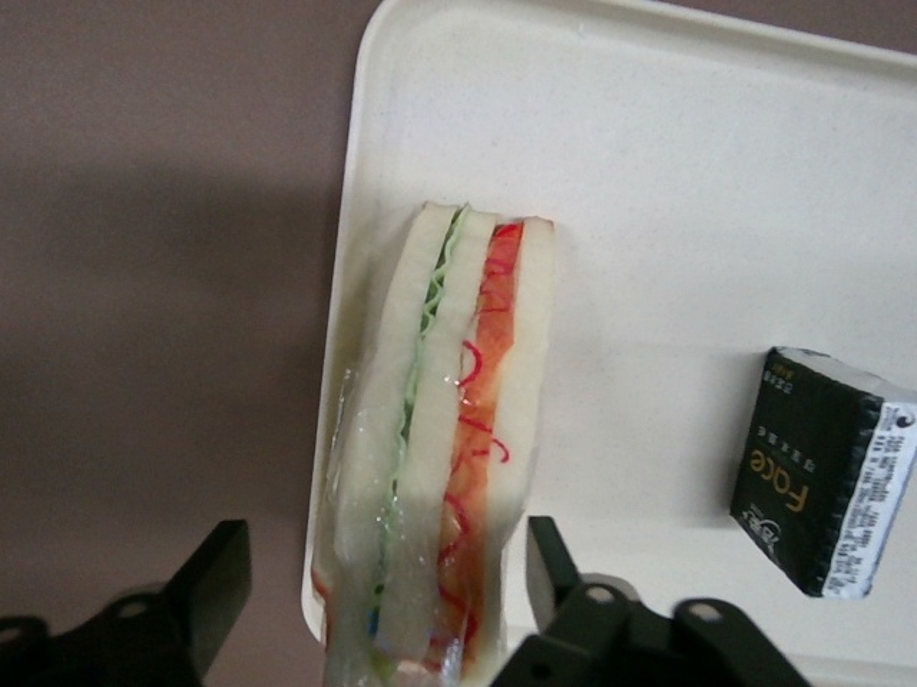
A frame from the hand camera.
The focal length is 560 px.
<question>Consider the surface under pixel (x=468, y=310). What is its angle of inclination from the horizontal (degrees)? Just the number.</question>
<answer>49</answer>
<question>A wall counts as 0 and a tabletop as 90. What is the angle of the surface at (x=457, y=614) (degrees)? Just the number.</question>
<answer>70</answer>
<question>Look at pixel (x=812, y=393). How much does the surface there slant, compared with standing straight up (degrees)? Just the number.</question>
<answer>2</answer>
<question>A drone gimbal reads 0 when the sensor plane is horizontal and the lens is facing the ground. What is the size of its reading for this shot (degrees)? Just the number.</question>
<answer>15</answer>
